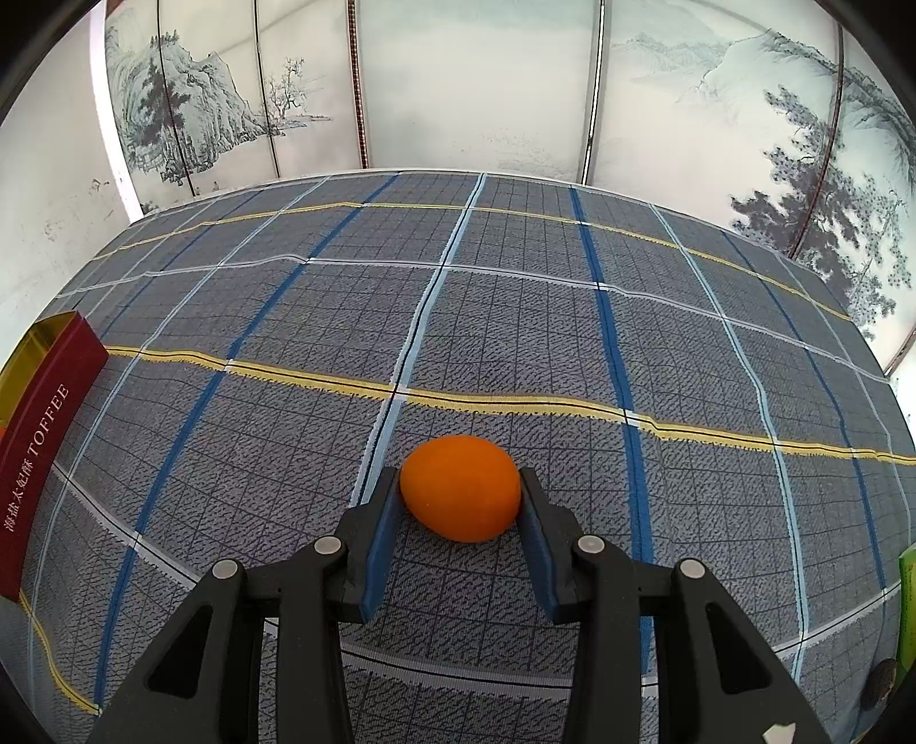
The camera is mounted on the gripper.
**For a two-finger grasp, how wide is the orange fruit, in millimetres? Leave out the unit.**
36

**Please report the distance between the lens and the orange fruit. Give it in millimetres. Leave out the unit.**
96

